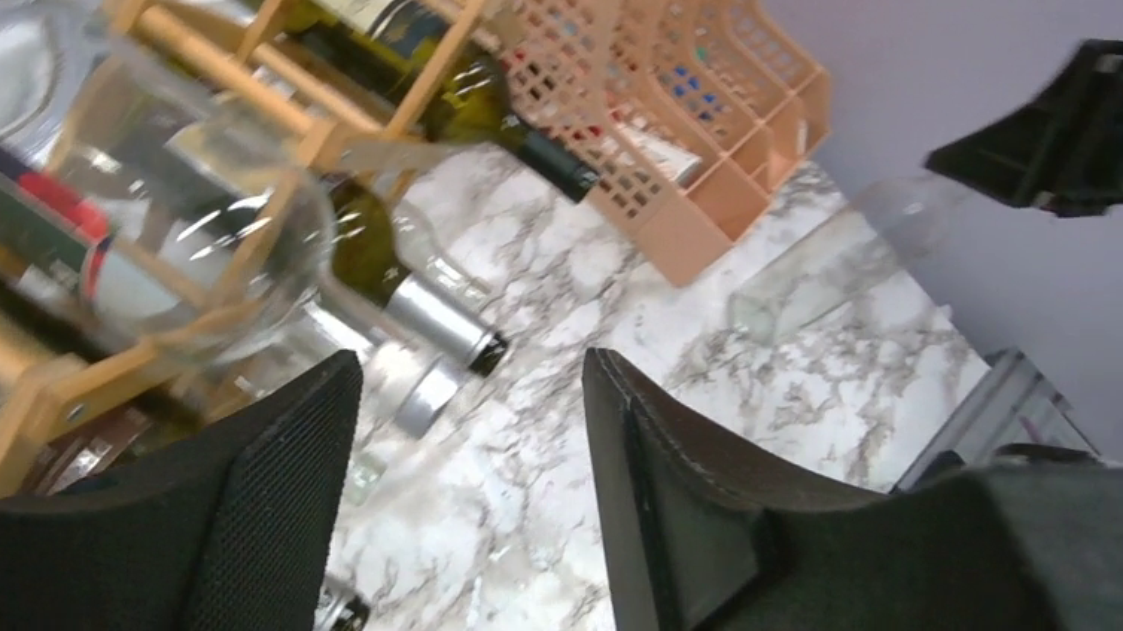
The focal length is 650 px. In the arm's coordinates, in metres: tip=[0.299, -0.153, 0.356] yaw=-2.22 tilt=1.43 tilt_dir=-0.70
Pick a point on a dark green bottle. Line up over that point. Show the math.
Dark green bottle: at (358, 21)
Going straight down, the gripper lands at: (321, 565)
Offset right in the image ~ -0.037 m, ignoring height (the point only appears right of the landing spot because of the viewpoint)
Offset up in the image ~ 0.292 m
Image right, in the arm's axes = (cos(yaw), sin(yaw)) = (cos(-2.22), sin(-2.22)) = (-0.605, -0.797)
Image up, in the arm's axes = (-sin(yaw), cos(yaw)) = (0.797, -0.605)
Move = offset right * image right + offset up * image up = -0.037 * (-0.605, -0.797) + 0.292 * (0.797, -0.605) = (0.255, -0.147) m
Target = tip + move = (0.299, -0.153) + (0.255, -0.147) = (0.554, -0.300) m
Length of the move = sqrt(0.255**2 + (-0.147)**2) = 0.294 m
Lined up before the move (within 0.02 m)? 0.294 >= 0.02, so no
